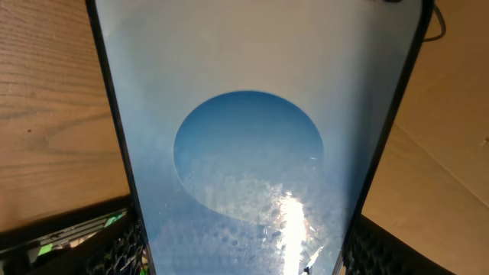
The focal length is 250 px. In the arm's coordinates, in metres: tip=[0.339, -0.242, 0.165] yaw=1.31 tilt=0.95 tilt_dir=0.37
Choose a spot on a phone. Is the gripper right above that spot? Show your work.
Phone: pixel (255, 84)
Spot straight below the gripper: (243, 225)
Offset right in the picture ≈ 0.025 m
Offset up in the picture ≈ 0.044 m
Picture right, in the arm's axes = (cos(yaw), sin(yaw)) = (cos(1.31), sin(1.31)) = (0.258, 0.966)
Picture up, in the arm's axes = (-sin(yaw), cos(yaw)) = (-0.966, 0.258)
Move = offset right * picture right + offset up * picture up = 0.025 * (0.258, 0.966) + 0.044 * (-0.966, 0.258) = (-0.036, 0.036) m
New position = tip + move = (0.339, -0.242) + (-0.036, 0.036) = (0.303, -0.206) m
Distance to move = sqrt((-0.036)^2 + 0.036^2) = 0.051 m
Lined up (within 0.02 m)? 0.051 >= 0.02, so no
